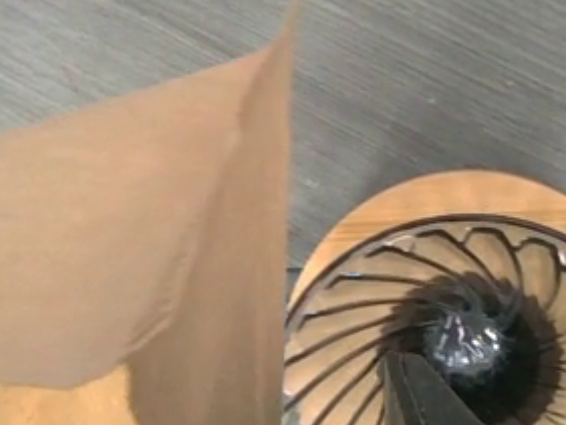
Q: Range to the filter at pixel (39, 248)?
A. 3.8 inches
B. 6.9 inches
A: A
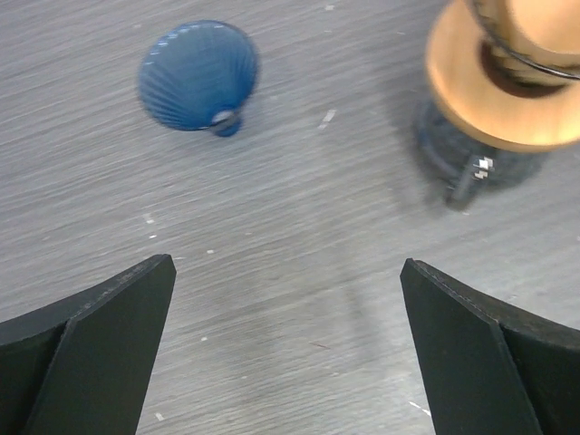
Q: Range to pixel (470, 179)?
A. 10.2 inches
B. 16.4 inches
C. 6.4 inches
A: A
